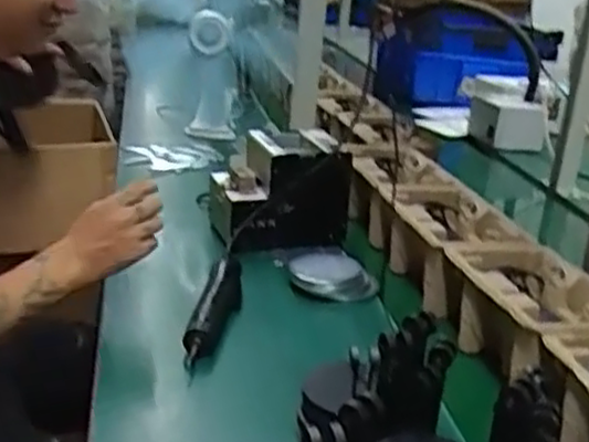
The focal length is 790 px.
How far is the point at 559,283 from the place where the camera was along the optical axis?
2.913 ft

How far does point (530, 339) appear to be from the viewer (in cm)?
76.0

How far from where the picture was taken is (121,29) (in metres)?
2.203

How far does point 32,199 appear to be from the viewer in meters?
1.319

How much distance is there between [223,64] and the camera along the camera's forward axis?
5.709ft

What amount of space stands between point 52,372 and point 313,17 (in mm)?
729

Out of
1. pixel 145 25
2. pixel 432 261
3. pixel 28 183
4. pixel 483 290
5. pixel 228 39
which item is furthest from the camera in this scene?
pixel 145 25

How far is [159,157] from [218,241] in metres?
0.462

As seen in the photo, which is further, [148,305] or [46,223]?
[46,223]

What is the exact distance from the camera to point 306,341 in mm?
991

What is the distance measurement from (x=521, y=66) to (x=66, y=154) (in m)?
1.221

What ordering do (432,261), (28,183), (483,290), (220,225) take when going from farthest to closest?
(28,183) → (220,225) → (432,261) → (483,290)

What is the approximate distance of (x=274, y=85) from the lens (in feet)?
6.760

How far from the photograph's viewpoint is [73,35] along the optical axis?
2168 mm

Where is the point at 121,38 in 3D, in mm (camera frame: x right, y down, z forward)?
(-478, -504, 2221)

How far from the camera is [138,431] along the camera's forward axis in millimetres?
711

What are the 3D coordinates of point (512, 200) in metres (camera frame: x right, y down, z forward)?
(0.541, -0.051, 1.956)

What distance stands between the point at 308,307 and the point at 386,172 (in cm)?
33.6

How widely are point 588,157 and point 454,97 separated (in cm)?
74.1

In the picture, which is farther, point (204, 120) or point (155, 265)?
point (204, 120)

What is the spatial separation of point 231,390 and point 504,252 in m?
0.372

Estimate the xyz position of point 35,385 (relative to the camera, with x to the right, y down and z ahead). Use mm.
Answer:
(-387, 246, 1204)

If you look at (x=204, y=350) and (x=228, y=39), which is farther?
(x=228, y=39)
